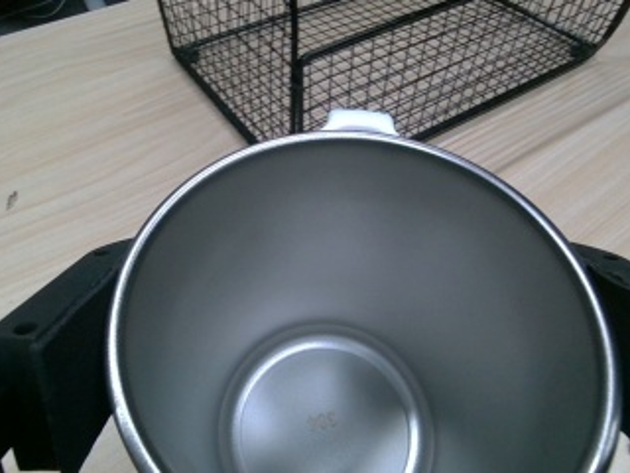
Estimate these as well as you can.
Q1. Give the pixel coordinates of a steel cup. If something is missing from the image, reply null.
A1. (x=365, y=326)

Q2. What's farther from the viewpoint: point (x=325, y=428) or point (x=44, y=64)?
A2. point (x=44, y=64)

